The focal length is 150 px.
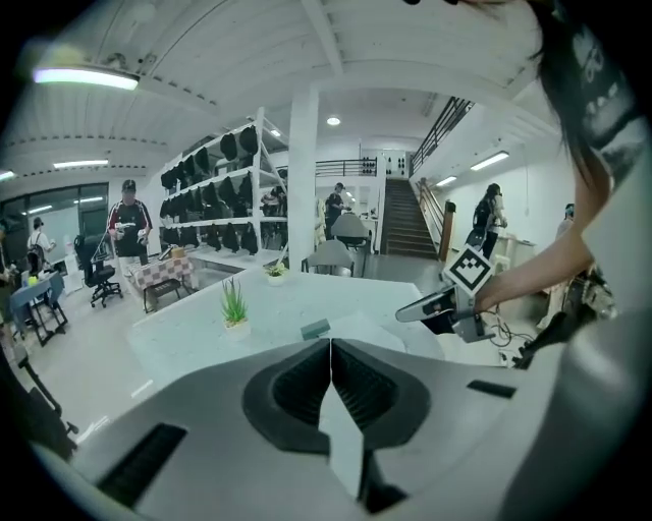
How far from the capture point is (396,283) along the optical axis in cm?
61.4

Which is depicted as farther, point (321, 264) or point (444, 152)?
point (444, 152)

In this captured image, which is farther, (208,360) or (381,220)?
(381,220)

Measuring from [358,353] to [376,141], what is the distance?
23.214ft

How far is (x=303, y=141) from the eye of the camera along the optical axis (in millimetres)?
1386

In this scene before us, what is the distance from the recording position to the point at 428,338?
30.1cm

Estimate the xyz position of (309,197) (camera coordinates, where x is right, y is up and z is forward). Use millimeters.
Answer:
(-217, 690, 1612)

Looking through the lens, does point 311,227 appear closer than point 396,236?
Yes

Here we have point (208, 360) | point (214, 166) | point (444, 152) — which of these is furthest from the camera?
point (444, 152)

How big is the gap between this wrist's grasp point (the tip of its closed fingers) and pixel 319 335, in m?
0.234

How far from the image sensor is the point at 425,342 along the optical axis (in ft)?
0.949

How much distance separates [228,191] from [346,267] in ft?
4.292

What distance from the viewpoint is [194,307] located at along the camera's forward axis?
1.237 feet

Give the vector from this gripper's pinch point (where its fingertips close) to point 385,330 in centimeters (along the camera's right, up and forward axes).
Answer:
(12.9, -11.7, 23.0)

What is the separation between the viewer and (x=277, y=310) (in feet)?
1.350

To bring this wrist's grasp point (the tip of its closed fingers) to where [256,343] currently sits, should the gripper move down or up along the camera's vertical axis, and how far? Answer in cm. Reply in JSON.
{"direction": "down", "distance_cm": 12.5}

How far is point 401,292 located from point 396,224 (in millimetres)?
3708

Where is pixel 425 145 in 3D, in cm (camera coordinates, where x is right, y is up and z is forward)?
(317.1, 380.9, 384.1)

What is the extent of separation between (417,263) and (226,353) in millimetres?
3332

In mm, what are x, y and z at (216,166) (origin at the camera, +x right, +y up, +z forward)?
(-1243, 1043, 1314)

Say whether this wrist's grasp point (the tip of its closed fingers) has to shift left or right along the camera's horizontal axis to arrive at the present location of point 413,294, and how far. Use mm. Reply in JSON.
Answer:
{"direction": "right", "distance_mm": 300}

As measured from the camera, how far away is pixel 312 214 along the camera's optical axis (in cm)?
170.2

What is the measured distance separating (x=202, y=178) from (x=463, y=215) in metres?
5.631

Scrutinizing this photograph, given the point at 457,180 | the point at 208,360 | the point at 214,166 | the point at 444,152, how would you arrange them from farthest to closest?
the point at 457,180 → the point at 444,152 → the point at 214,166 → the point at 208,360

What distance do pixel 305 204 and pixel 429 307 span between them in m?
1.567

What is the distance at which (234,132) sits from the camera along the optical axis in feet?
3.367

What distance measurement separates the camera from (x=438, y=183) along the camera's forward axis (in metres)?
3.980
